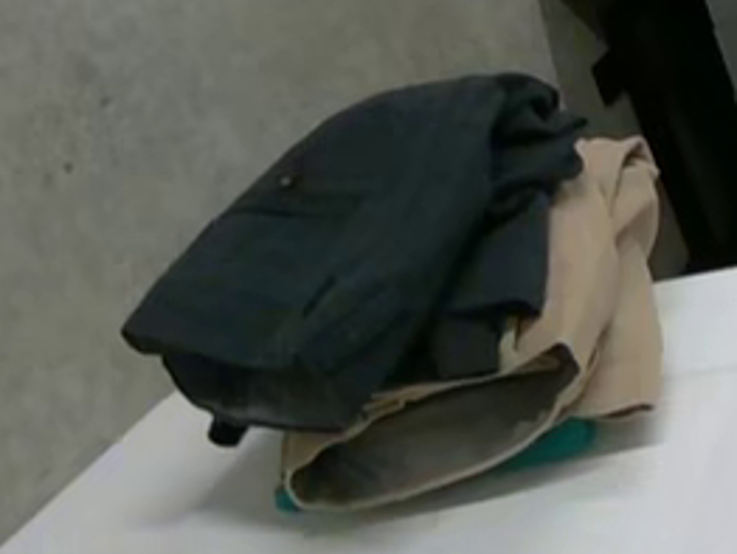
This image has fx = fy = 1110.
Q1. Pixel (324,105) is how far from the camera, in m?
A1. 1.206

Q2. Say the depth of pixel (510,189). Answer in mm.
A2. 587

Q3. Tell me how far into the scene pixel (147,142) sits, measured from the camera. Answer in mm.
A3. 1005

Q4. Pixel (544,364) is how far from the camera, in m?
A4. 0.561

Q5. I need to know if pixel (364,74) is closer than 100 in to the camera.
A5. Yes

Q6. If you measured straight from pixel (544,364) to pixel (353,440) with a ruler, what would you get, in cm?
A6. 13.5

